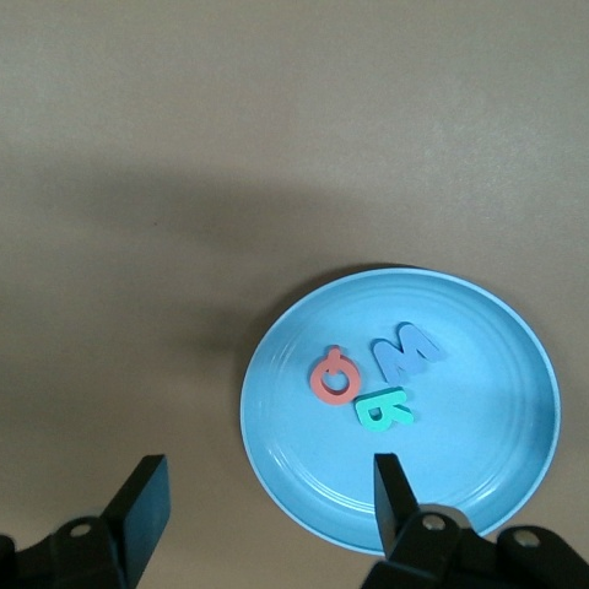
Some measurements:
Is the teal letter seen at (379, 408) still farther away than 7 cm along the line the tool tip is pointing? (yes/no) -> yes
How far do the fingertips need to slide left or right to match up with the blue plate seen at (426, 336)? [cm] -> About 9.0 cm right.
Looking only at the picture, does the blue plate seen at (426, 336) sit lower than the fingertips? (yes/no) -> No.
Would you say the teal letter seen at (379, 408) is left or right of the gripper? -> That's right.
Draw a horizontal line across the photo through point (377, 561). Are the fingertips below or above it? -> The fingertips appear above point (377, 561) in the photo.
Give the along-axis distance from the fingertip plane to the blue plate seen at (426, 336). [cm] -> 13.7 cm from the fingertips.
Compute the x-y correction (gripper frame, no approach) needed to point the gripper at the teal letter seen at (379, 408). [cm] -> The gripper should go 6.3 cm right and 3.0 cm down.
